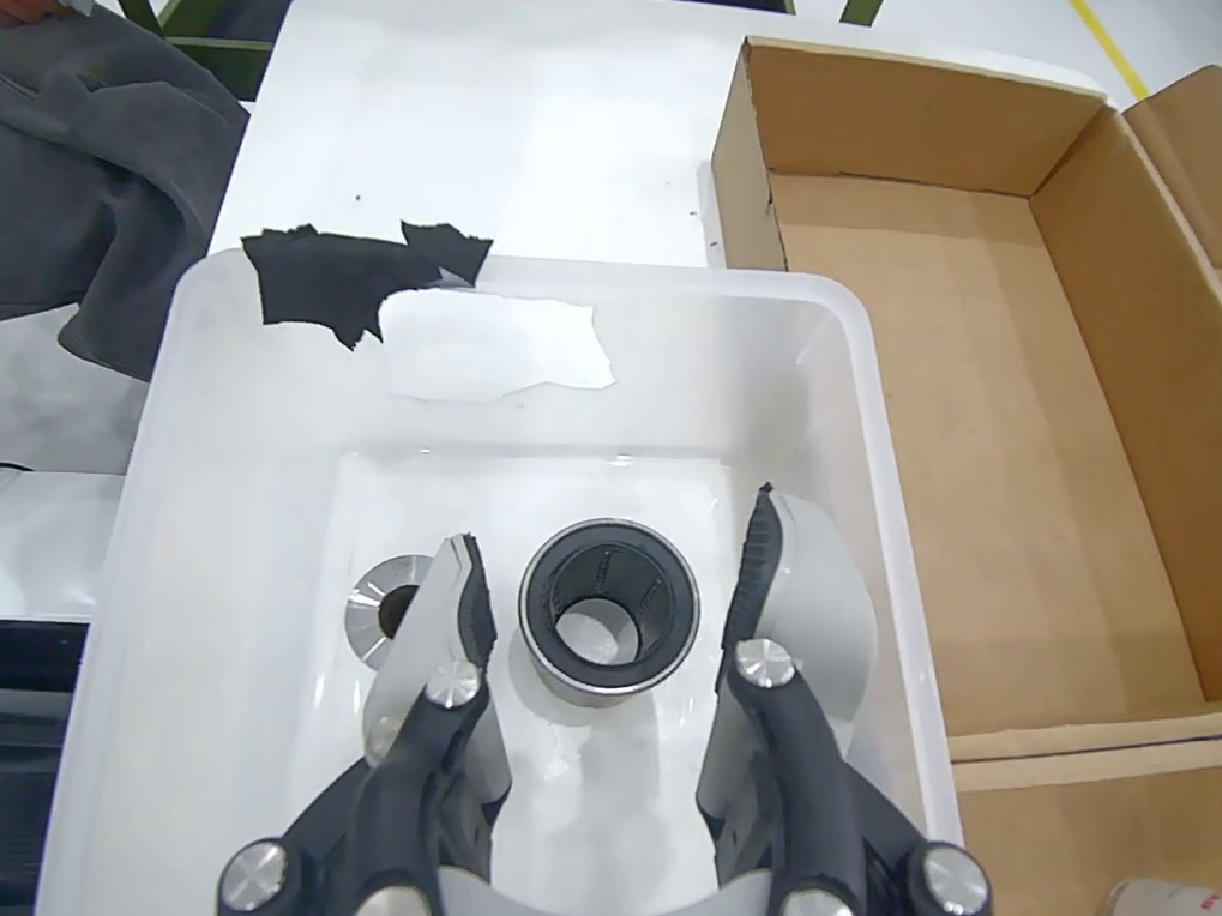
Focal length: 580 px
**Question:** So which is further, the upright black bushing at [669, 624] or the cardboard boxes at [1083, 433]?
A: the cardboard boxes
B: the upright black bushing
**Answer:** A

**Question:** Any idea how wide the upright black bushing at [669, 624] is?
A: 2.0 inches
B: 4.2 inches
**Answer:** A

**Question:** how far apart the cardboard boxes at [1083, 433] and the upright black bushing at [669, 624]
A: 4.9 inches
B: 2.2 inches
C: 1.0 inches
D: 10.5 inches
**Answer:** D

